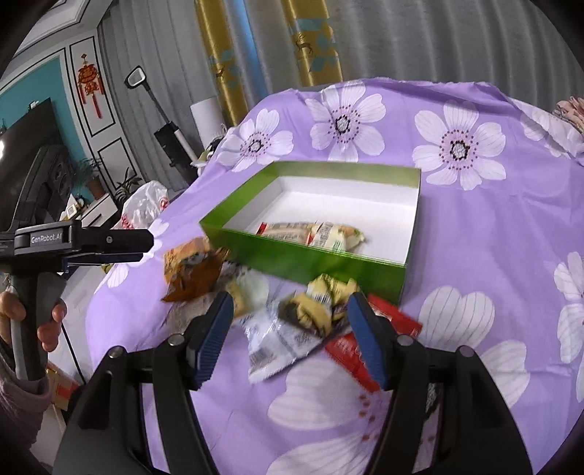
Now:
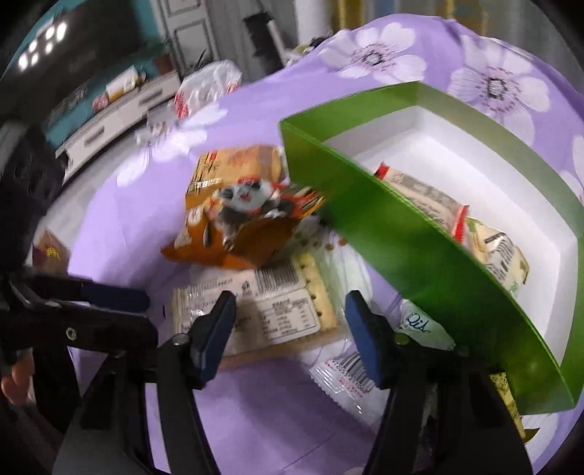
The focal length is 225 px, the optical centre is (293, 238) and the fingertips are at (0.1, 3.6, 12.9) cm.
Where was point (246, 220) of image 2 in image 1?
[195, 266]
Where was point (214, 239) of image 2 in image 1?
[185, 285]
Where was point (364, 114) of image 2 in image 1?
[247, 197]
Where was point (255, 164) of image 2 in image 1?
[195, 248]
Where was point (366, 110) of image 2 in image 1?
[248, 193]
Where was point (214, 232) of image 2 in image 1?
[184, 282]
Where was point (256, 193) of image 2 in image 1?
[197, 256]
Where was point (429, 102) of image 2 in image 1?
[284, 170]
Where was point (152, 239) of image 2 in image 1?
[151, 303]
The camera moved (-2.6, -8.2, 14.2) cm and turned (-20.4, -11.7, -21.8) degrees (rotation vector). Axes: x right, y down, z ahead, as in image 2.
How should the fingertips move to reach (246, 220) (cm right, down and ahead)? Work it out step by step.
Match in image 1: (195, 266)
Lens distortion: small
Corrected for the turn = (195, 266) rotated by (20.4, 11.7, 21.8) degrees = (254, 158)
Disparity in y = 158 − 220 = -62 px
Pixels from centre = 158 − 238 = -80 px
Depth = (focal length × move down − pixels from centre × move ahead) ÷ disparity = (225 × (-8.2) − (-80) × 14.2) ÷ (-62) = (-1845 − (-1136)) ÷ (-62) = -709 ÷ (-62) = 11.4 cm
Right of the camera = (x − centre x) × depth ÷ focal length = (246 − 293) × 11.4 ÷ 225 = -2.4 cm
Down from the camera = (y − centre y) × depth ÷ focal length = (220 − 238) × 11.4 ÷ 225 = -0.9 cm
Offset = (right, down, depth) − fingertips = (-2.4, -0.9, 11.4) − (0.1, 3.6, 12.9) = (-2.5, -4.5, -1.5) cm
Between the fingers? no
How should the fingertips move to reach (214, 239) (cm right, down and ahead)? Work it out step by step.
Match in image 1: (185, 285)
Lens distortion: large, but it has little effect on this depth
Corrected for the turn = (185, 285) rotated by (20.4, 11.7, 21.8) degrees = (241, 172)
Disparity in y = 172 − 239 = -67 px
Pixels from centre = 172 − 238 = -66 px
Depth = (focal length × move down − pixels from centre × move ahead) ÷ disparity = (225 × (-8.2) − (-66) × 14.2) ÷ (-67) = (-1845 − (-937.2)) ÷ (-67) = -907.8 ÷ (-67) = 13.5 cm
Right of the camera ≈ -5.0 cm
Down from the camera ≈ 0.0 cm
Offset = (right, down, depth) − fingertips = (-5.0, 0.0, 13.5) − (0.1, 3.6, 12.9) = (-5.1, -3.6, 0.6) cm
Between the fingers? no
